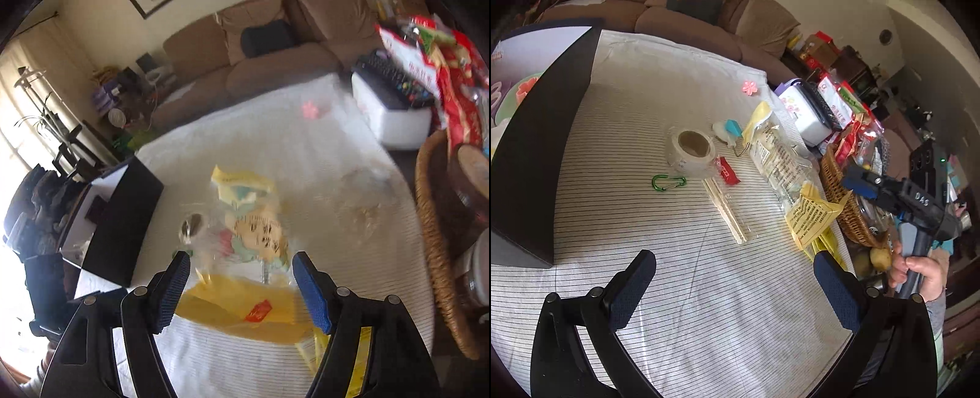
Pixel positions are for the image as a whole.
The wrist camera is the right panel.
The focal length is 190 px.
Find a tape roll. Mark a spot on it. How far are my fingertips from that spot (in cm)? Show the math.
Where the fingertips would meet: pixel (733, 247), depth ≈ 13.1 cm
Tape roll: pixel (692, 151), depth ≈ 21.9 cm
Ahead = object depth − fingertip depth = 21.9 − 13.1 = 8.8 cm
Right of the fingertips ≈ -5.1 cm
Down from the fingertips ≈ -9.0 cm
Distance = √(ahead² + right² + down²) = √(8.8² + (-5.1)² + (-9.0)²) = 13.6 cm
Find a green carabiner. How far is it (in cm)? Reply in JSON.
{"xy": [667, 182], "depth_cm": 21.3}
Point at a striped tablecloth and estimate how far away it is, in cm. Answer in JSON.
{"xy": [643, 214], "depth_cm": 17.6}
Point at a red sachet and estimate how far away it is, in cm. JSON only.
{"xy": [727, 175], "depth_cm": 26.6}
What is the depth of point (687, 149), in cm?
21.8
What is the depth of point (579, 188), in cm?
14.4
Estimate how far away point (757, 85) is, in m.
0.506
